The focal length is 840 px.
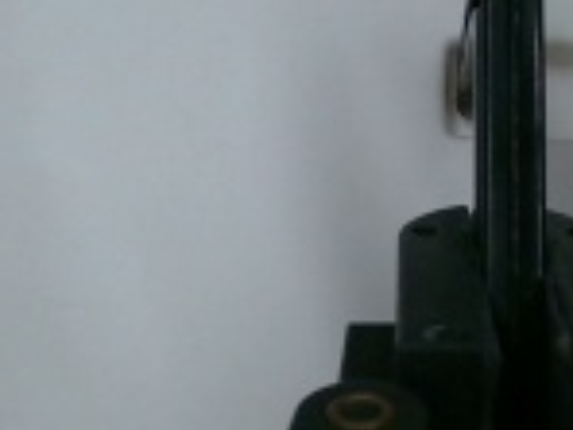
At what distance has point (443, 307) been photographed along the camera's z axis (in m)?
0.084

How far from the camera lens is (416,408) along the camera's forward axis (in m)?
0.072

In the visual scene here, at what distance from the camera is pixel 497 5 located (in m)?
0.099

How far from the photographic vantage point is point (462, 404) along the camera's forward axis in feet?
0.251

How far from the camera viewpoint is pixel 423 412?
72mm

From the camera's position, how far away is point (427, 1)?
0.774ft
